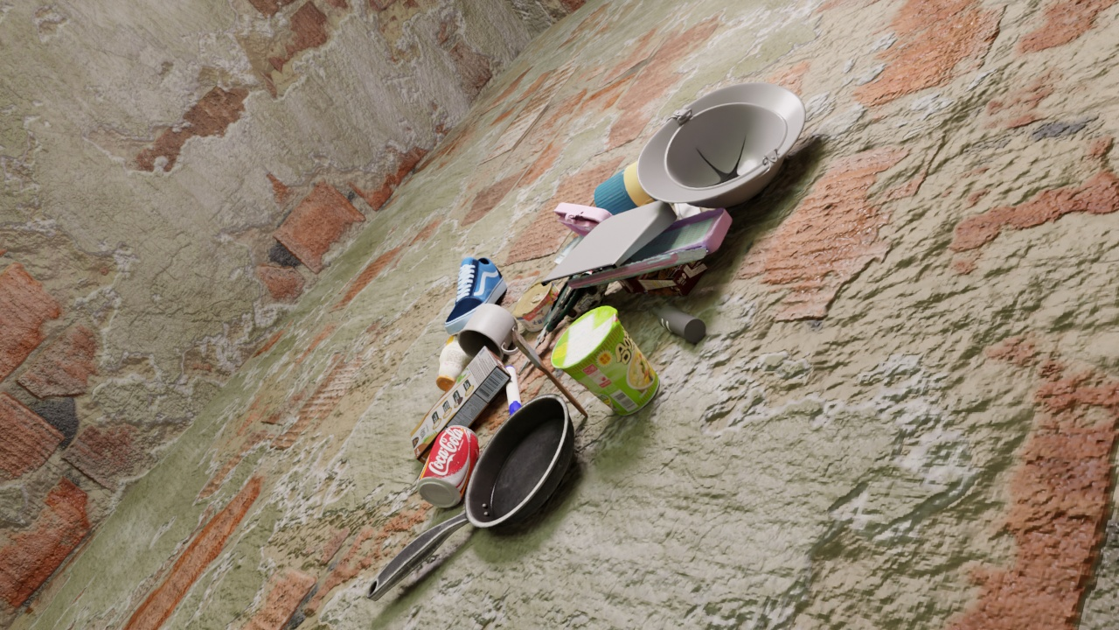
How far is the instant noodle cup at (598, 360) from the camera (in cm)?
96.4
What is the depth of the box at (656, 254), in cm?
109.9
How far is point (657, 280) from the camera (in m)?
1.118
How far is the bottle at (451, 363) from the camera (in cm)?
137.3
